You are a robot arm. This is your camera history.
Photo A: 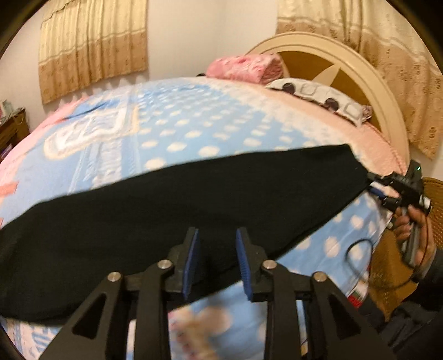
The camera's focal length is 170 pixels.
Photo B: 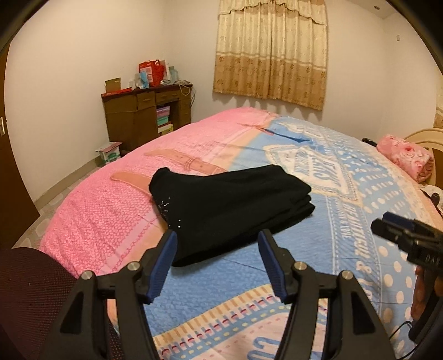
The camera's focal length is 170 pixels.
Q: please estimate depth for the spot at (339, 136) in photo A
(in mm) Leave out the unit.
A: 409
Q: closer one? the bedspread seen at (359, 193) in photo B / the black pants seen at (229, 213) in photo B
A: black pants
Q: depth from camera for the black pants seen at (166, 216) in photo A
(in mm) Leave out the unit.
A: 167
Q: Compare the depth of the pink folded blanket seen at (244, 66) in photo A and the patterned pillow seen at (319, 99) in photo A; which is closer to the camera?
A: patterned pillow
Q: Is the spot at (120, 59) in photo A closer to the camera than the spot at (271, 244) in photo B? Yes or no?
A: No.
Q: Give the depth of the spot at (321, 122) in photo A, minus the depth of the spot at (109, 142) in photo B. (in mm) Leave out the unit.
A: -1231
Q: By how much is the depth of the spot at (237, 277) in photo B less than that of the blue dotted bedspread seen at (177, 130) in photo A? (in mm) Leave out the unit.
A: 132
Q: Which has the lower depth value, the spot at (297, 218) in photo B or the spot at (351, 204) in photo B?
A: spot at (297, 218) in photo B
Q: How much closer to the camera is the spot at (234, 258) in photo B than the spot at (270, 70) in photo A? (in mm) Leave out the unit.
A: 761
